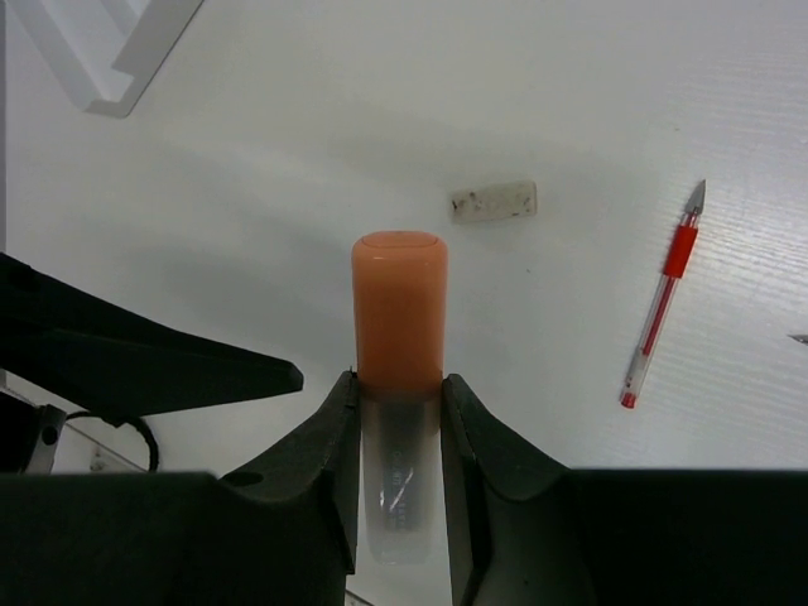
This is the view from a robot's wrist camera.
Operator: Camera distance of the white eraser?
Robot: 30.7 cm
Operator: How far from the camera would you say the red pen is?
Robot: 27.8 cm
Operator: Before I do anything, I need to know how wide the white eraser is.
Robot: 2.1 cm
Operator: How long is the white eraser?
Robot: 5.5 cm
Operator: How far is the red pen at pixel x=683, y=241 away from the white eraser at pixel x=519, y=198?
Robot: 9.6 cm
